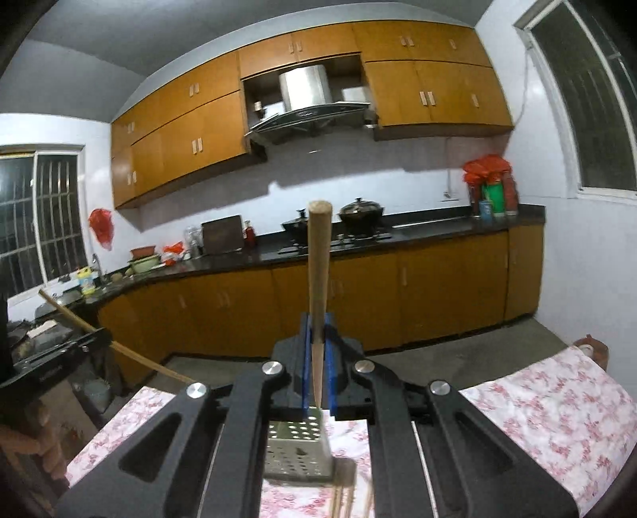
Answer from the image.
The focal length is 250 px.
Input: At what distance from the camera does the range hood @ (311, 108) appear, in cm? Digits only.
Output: 133.8
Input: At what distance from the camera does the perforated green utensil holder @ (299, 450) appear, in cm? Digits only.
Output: 24.6
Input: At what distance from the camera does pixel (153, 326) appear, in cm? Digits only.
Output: 166.0
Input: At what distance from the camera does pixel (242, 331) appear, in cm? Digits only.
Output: 163.7
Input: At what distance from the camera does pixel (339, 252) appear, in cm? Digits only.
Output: 142.1
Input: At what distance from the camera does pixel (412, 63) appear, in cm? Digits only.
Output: 123.5
